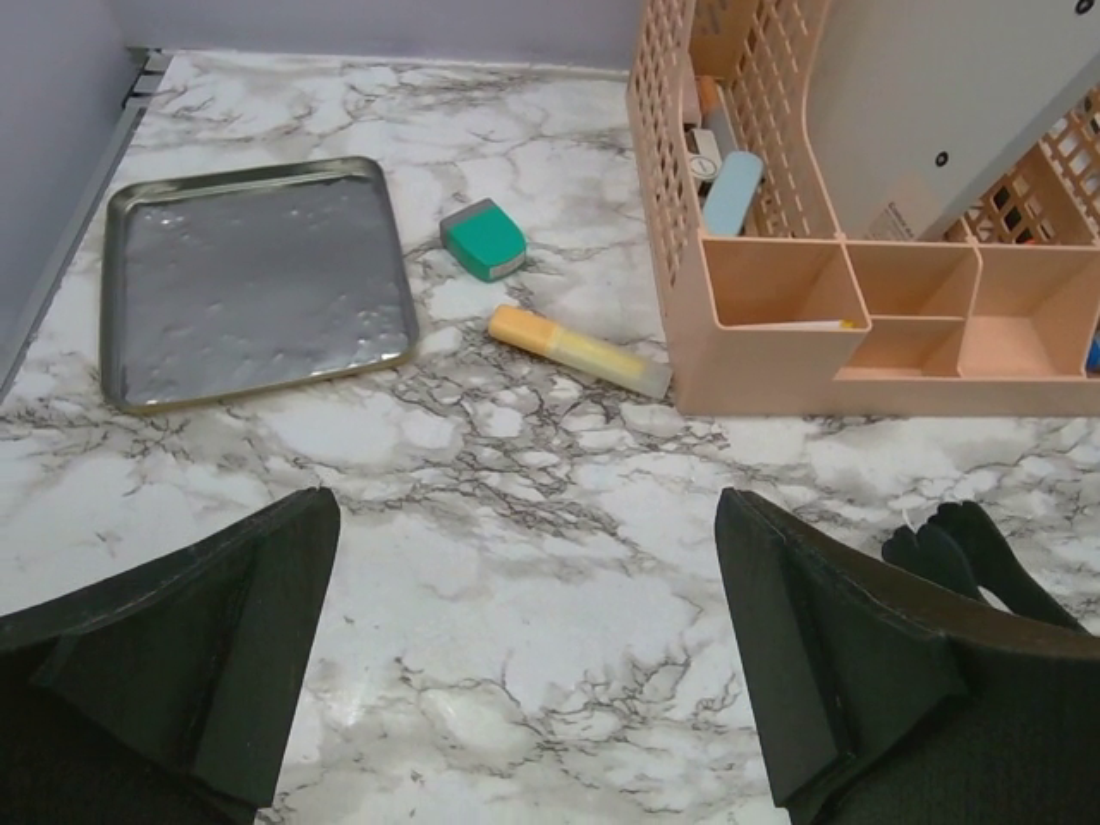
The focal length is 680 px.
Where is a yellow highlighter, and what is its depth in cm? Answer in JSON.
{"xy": [513, 325], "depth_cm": 42.0}
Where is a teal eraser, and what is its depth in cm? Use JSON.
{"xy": [487, 241], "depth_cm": 45.1}
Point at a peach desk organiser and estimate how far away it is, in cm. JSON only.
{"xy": [999, 313], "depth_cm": 43.6}
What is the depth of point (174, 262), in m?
0.446
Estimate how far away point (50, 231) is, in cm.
48.0
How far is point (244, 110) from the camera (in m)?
0.528
